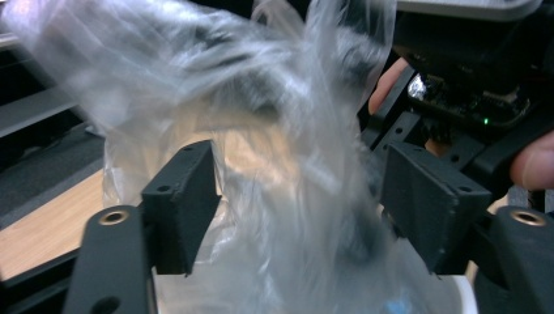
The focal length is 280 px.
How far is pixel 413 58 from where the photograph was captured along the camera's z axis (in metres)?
0.13

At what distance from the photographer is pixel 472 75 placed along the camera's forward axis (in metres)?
0.11

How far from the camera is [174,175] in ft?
0.28

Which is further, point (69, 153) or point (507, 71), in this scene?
point (69, 153)

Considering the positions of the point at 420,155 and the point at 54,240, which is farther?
the point at 54,240

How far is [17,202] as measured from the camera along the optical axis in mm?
1486

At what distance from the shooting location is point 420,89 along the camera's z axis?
0.14 meters

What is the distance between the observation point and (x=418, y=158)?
86 millimetres

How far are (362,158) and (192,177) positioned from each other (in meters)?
0.09

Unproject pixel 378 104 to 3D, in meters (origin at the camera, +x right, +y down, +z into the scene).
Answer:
(0.057, -0.030, 0.160)

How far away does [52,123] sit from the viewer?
193.5 centimetres

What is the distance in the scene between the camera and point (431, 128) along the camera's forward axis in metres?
0.14

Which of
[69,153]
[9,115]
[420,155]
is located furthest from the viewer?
[69,153]

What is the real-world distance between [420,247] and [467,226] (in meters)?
0.02

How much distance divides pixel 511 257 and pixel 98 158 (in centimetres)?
205.8

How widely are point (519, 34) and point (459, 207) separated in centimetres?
6.9

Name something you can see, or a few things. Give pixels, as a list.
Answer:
- bag (261, 98)

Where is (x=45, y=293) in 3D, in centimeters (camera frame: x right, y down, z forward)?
(-5.0, 2.9, 6.1)
